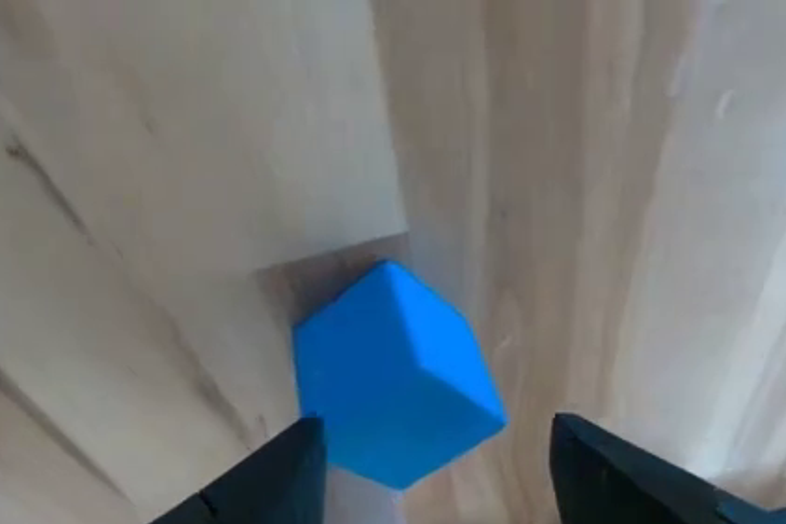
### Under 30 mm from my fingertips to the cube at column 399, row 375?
yep

